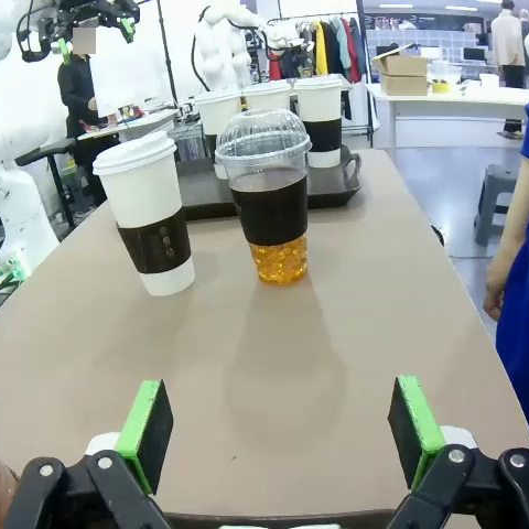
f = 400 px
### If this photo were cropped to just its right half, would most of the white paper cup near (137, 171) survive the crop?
no

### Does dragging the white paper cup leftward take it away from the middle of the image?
yes

